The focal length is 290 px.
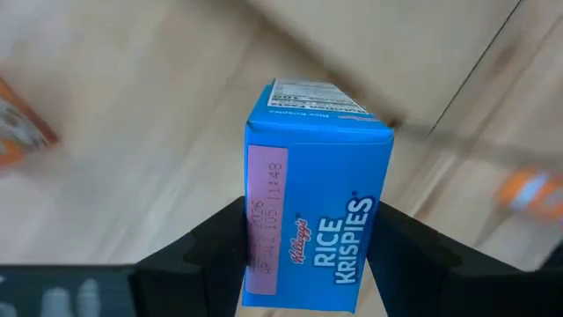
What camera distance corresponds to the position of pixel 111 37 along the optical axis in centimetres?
21.0

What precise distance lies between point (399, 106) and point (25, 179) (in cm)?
30.1

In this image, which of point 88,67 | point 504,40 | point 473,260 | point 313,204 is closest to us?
point 473,260

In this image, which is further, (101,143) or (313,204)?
(101,143)

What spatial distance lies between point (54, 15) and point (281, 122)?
22.2 centimetres

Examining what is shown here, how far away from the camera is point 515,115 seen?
1.037 feet

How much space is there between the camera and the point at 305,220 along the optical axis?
0.289 ft

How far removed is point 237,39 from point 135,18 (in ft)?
0.250

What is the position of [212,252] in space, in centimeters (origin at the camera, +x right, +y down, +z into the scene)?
(-1.6, 2.0, 6.3)

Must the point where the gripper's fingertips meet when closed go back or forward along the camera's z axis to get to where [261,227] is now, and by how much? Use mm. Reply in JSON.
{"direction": "back", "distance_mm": 21}

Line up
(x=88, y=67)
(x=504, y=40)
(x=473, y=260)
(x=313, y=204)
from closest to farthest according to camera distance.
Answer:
(x=473, y=260)
(x=313, y=204)
(x=88, y=67)
(x=504, y=40)

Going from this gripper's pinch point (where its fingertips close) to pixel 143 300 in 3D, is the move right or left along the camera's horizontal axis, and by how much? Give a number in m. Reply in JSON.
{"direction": "left", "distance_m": 0.028}

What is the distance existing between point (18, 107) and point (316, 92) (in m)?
0.210

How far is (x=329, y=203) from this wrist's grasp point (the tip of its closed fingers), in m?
0.024

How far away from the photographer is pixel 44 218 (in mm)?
229

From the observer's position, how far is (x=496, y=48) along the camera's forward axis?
0.290 meters

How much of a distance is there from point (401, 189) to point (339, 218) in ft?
0.794

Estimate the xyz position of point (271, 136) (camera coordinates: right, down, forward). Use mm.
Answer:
(-3, -7, 78)

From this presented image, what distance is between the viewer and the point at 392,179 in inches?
11.74

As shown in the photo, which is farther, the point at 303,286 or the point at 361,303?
the point at 361,303

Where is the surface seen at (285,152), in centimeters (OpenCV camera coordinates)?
(0.1, -0.2, 8.0)

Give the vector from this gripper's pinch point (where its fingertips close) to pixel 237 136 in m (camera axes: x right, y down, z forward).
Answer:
(-0.051, -0.040, 0.140)

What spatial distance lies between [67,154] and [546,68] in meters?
0.478

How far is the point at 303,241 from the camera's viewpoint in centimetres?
9.1

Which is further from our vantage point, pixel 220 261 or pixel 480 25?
pixel 480 25

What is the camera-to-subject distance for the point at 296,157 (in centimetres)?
8.1

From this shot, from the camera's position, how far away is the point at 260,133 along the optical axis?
78 mm
